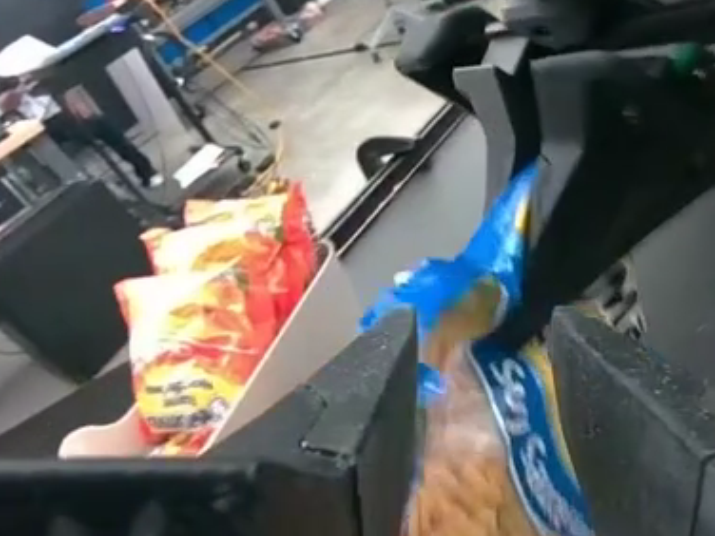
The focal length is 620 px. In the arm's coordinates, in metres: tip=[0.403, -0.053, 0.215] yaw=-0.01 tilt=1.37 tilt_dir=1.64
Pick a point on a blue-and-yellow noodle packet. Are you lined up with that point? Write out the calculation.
Blue-and-yellow noodle packet: pixel (497, 502)
Where the gripper would land if lowered straight down: (557, 486)
Gap right in the picture ≈ -0.013 m
Gap up in the picture ≈ -0.002 m
Picture right, in the arm's axes = (cos(yaw), sin(yaw)) = (cos(-0.01), sin(-0.01)) = (1.000, -0.010)
Picture up, in the arm's axes = (-sin(yaw), cos(yaw)) = (0.010, 1.000)
Move = gap right · picture right + gap up · picture up = -0.013 · (1.000, -0.010) + (-0.002) · (0.010, 1.000) = (-0.013, -0.002) m
Goal = tip + move = (0.403, -0.053) + (-0.013, -0.002) = (0.390, -0.055) m
Distance to move = √((-0.013)² + (-0.002)²) = 0.013 m
Lined up (within 0.02 m)? 0.013 < 0.02, so yes
